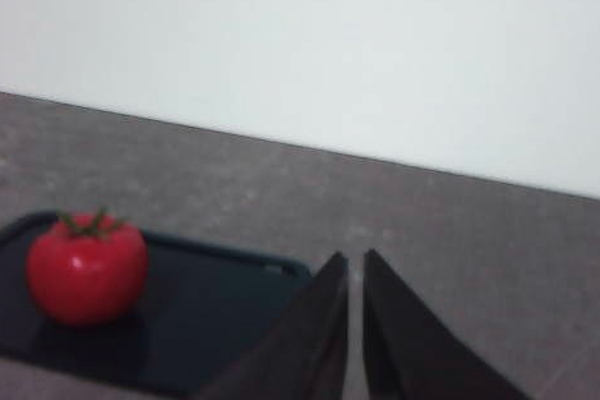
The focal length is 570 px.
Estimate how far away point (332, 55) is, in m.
0.730
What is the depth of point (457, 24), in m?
0.690
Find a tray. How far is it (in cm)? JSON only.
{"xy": [210, 300], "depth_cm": 45.2}
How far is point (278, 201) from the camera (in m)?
0.624
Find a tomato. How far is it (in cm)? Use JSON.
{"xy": [84, 267], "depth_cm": 37.7}
